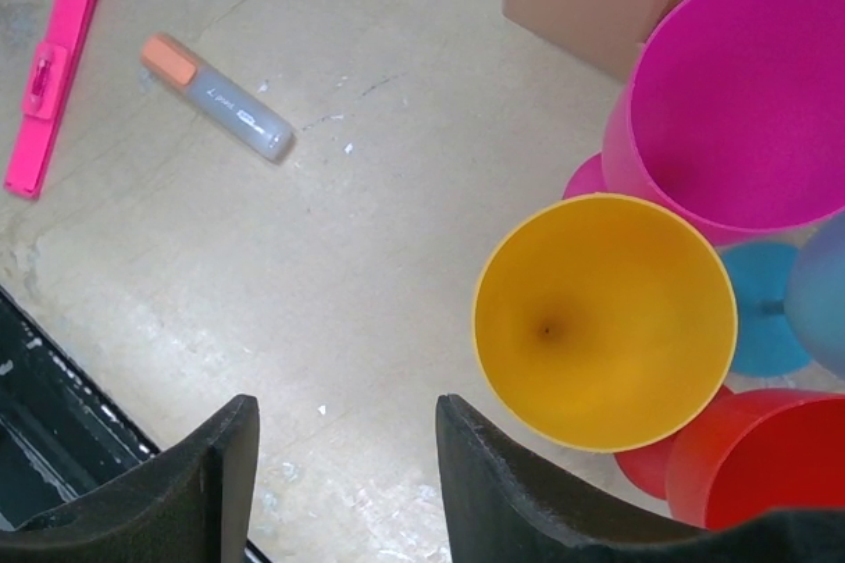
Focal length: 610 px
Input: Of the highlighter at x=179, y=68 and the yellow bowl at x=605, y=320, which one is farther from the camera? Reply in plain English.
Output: The highlighter is further.
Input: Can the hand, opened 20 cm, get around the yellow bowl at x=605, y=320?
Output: yep
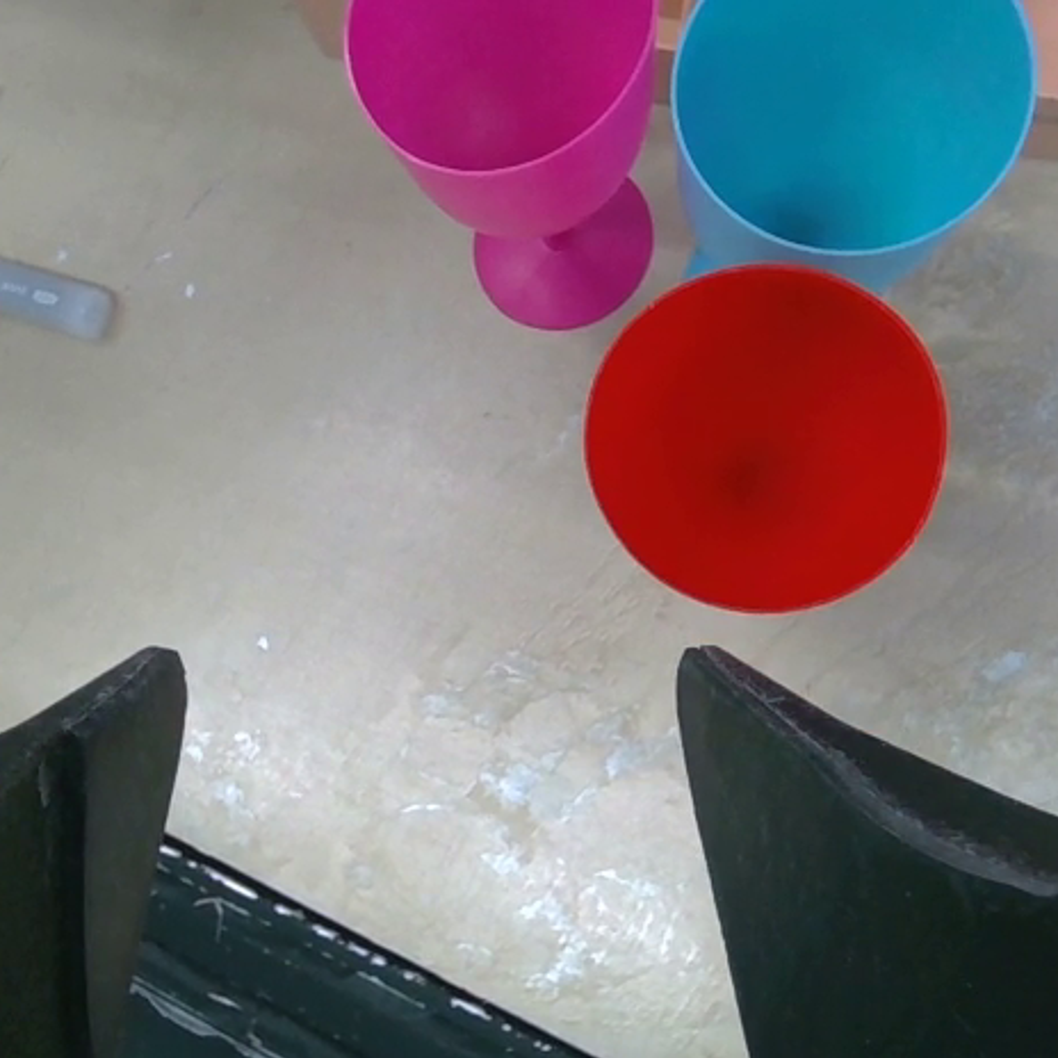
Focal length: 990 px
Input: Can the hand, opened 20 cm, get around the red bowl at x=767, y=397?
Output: yep
